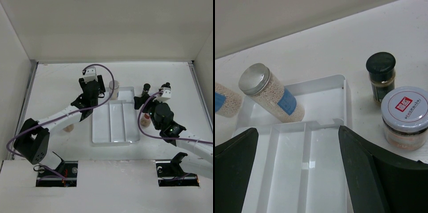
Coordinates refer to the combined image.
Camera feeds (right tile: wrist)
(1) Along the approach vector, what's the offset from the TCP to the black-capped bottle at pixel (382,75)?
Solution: 4.6 inches
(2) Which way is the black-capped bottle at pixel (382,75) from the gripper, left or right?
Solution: Right
